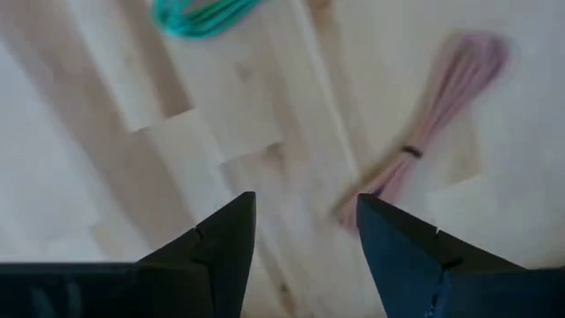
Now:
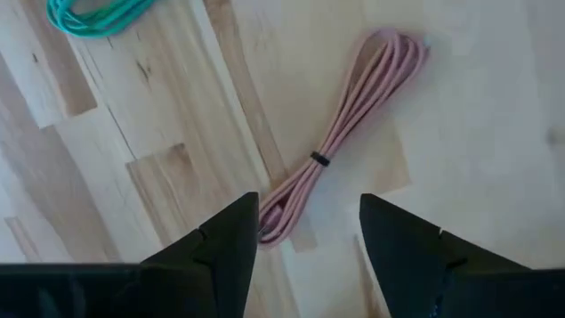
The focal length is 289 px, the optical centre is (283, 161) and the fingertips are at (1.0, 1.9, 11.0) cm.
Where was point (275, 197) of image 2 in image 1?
[371, 189]
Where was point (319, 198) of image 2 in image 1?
[409, 188]
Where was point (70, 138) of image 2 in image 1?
[163, 140]
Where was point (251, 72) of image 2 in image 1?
[348, 72]
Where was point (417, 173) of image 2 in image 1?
[489, 163]
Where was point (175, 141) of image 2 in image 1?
[272, 141]
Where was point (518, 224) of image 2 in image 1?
out of view
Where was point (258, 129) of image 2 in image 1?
[351, 127]
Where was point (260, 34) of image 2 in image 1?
[358, 35]
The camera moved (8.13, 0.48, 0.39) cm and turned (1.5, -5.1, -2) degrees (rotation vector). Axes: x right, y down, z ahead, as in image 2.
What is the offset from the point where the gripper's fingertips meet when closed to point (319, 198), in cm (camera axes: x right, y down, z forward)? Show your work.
Match in image 1: (409, 188)
Lens distortion: small
Without the rotation = (409, 188) rotated by (-1.5, 5.1, 2) degrees = (440, 202)
Shift in x = 440 - 319 = 121 px
Pixels from centre = 440 - 283 = 157 px
Depth = (focal length × move right - pixels from centre × move ahead) / shift = (289 × 8.13 - 157 × 0.39) / 121 = (2349.57 - 61.23) / 121 = 2288.34 / 121 = 18.9 cm
Right of the camera = (x - centre x) × depth / focal length = (319 - 283) × 18.9 / 289 = 2.4 cm
Down from the camera = (y - centre y) × depth / focal length = (198 - 161) × 18.9 / 289 = 2.4 cm
Offset = (right, down, depth) - fingertips = (2.4, 2.4, 18.9) - (1.0, 1.9, 11.0) = (1.4, 0.5, 7.9) cm
Is that point where the fingertips would close? no
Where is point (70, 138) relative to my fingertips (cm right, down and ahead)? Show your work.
Match in image 1: (163, 140)
Lens distortion: small
Without the rotation = (163, 140) rotated by (-1.5, 5.1, 2) degrees = (193, 145)
Shift in x = 193 - 70 = 123 px
Pixels from centre = 193 - 283 = -90 px
Depth = (focal length × move right - pixels from centre × move ahead) / shift = (289 × 8.13 - (-90) × 0.39) / 123 = (2349.57 - (-35.1)) / 123 = 2384.67 / 123 = 19.4 cm
Right of the camera = (x - centre x) × depth / focal length = (70 - 283) × 19.4 / 289 = -14.3 cm
Down from the camera = (y - centre y) × depth / focal length = (138 - 161) × 19.4 / 289 = -1.5 cm
Offset = (right, down, depth) - fingertips = (-14.3, -1.5, 19.4) - (1.0, 1.9, 11.0) = (-15.3, -3.4, 8.4) cm
Is that point where the fingertips would close? no
